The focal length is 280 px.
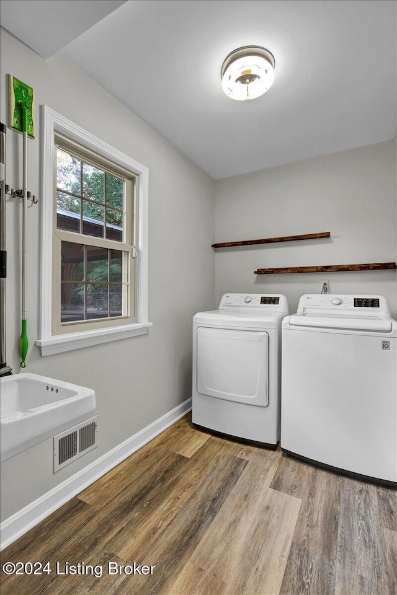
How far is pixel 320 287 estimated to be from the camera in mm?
2658

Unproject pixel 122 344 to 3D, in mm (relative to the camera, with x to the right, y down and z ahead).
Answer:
(-528, 330, 1979)

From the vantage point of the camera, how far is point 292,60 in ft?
5.11

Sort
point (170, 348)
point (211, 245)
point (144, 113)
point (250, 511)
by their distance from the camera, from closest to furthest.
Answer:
1. point (250, 511)
2. point (144, 113)
3. point (170, 348)
4. point (211, 245)

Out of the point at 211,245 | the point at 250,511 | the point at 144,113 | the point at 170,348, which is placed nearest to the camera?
the point at 250,511

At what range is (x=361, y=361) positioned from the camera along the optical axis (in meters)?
1.76

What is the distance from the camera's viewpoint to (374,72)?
65.0 inches

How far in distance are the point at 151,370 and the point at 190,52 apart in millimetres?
2046

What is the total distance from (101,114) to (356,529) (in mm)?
2730

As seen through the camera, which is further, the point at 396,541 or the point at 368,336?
the point at 368,336

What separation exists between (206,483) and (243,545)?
46 cm

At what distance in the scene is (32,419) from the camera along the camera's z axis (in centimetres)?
94

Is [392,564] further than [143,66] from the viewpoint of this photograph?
No

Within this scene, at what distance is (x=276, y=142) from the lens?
95.9 inches

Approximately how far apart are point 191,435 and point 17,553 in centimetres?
128

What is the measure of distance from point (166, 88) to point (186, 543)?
2.52 metres

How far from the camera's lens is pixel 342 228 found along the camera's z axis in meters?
2.56

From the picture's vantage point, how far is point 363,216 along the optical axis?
248cm

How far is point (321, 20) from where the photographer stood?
52.5 inches

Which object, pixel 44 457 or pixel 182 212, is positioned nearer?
pixel 44 457

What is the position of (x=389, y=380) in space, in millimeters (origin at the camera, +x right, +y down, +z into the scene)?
(1136, 495, 1690)

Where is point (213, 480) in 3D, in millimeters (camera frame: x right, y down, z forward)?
(91, 1142, 1780)

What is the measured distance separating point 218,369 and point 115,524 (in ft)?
3.77
